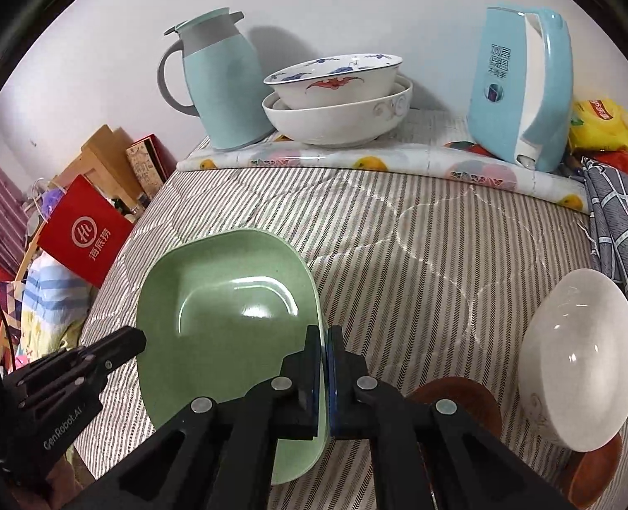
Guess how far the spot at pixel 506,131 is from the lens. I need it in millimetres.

200 mm

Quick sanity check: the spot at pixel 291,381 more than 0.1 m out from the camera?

no

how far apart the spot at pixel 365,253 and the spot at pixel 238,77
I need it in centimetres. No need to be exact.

31 cm

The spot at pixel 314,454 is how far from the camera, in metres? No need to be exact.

0.10 m

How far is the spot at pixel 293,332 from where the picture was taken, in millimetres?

163 mm

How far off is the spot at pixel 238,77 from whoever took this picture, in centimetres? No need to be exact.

29 cm

